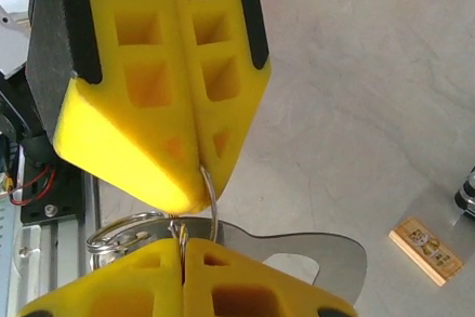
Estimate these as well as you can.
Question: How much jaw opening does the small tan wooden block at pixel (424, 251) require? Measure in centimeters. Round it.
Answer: 3 centimeters.

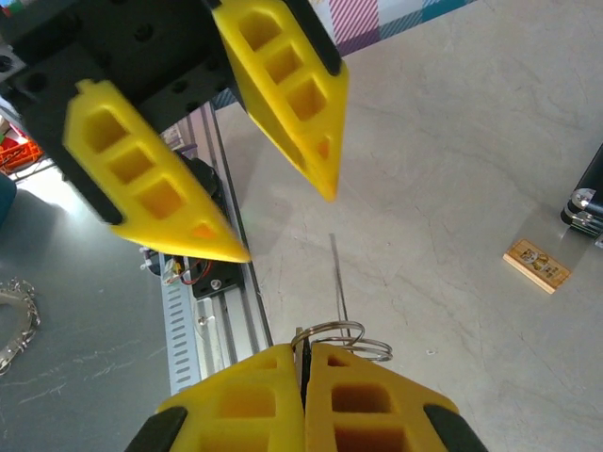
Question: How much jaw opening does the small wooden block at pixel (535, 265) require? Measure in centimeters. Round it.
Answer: 3 centimeters.

